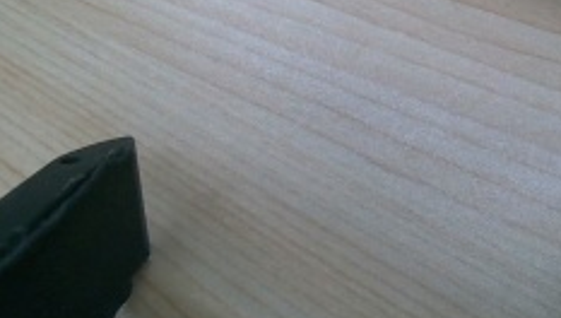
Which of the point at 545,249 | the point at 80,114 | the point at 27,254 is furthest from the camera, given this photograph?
the point at 80,114

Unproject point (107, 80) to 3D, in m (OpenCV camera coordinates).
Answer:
(-0.037, -0.017, 0.117)

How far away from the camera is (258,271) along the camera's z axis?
98 mm

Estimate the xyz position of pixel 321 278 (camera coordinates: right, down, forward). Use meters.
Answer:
(0.008, 0.021, 0.096)

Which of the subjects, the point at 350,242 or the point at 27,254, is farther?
the point at 350,242

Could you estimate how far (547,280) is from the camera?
0.090 meters

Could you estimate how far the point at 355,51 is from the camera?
11.2 cm

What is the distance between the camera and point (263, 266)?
98 mm

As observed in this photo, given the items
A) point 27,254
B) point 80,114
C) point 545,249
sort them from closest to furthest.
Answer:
1. point 27,254
2. point 545,249
3. point 80,114

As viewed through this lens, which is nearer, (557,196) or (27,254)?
(27,254)

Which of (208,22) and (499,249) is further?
(208,22)

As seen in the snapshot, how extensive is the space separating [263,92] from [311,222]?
3.0 centimetres

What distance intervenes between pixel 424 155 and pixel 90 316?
2.49 inches

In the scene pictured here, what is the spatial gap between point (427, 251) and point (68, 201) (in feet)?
0.196

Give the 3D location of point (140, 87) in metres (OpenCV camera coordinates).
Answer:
(-0.029, -0.015, 0.115)

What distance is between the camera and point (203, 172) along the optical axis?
0.349 feet

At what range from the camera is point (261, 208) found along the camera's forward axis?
10.2 cm

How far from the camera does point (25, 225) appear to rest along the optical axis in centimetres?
6.3

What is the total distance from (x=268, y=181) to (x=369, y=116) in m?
0.024

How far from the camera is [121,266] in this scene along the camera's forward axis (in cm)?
8.0

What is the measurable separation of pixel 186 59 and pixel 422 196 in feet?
0.192

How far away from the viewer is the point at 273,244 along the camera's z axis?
0.099m
